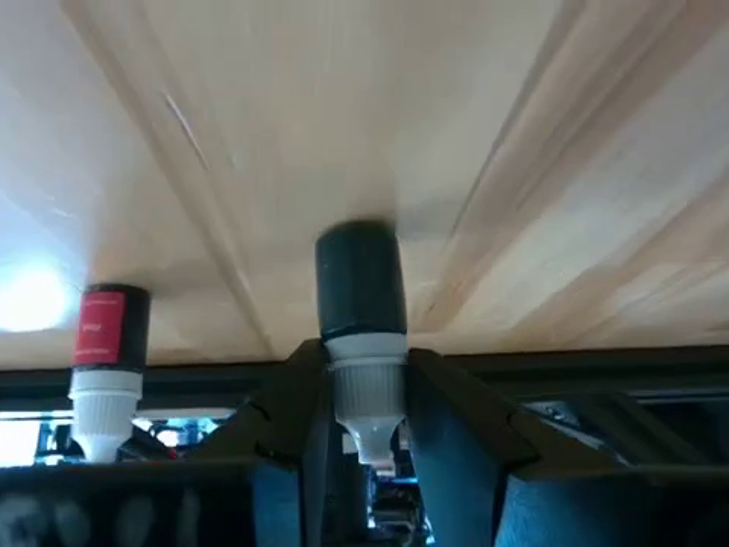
What is the distance between the dark bottle near x=360, y=284 and the red bottle near x=111, y=325, measured point to point in cm? A rough figure will do.
Answer: 7 cm
Which is at less depth: the spot at x=82, y=208 or the spot at x=728, y=327?
Answer: the spot at x=82, y=208
The red bottle near x=111, y=325 vs the spot at x=388, y=189, which is nearer the lens?
Answer: the spot at x=388, y=189
I need to know which is nearer the camera, the spot at x=178, y=271 or the table near x=565, y=183.
Answer: the table near x=565, y=183
How much farther off is the dark bottle near x=360, y=284 than the spot at x=108, y=94 in cm? A rough figure will do.
Answer: 4 cm
